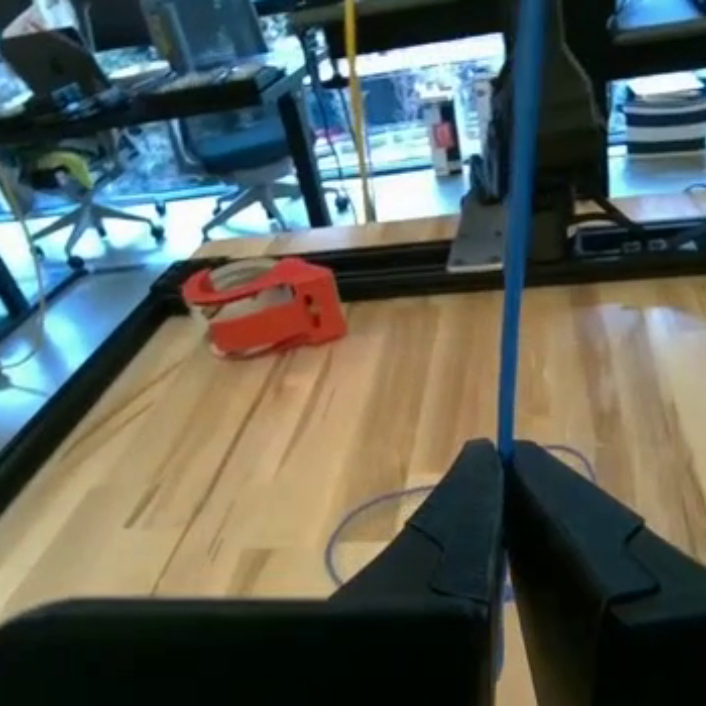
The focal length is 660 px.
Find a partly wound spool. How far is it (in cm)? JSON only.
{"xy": [269, 303], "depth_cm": 52.0}
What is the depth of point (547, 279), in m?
0.558
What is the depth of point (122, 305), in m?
2.719
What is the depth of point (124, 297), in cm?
277.2
